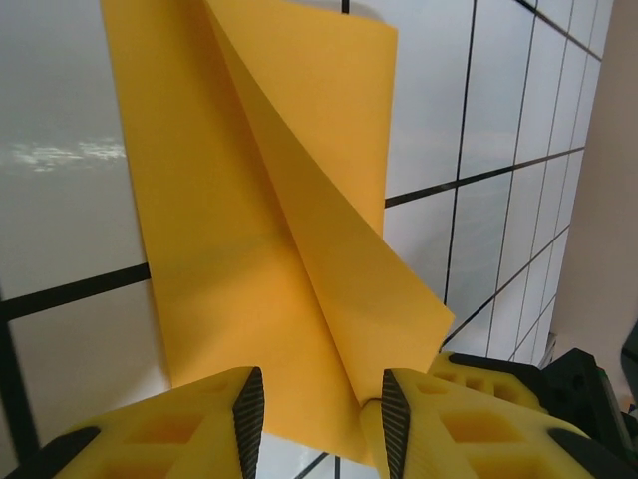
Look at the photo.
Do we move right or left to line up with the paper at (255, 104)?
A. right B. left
B
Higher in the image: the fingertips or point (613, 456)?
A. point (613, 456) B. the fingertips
B
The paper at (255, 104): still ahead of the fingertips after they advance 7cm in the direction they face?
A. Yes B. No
B
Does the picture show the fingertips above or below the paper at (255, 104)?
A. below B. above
A
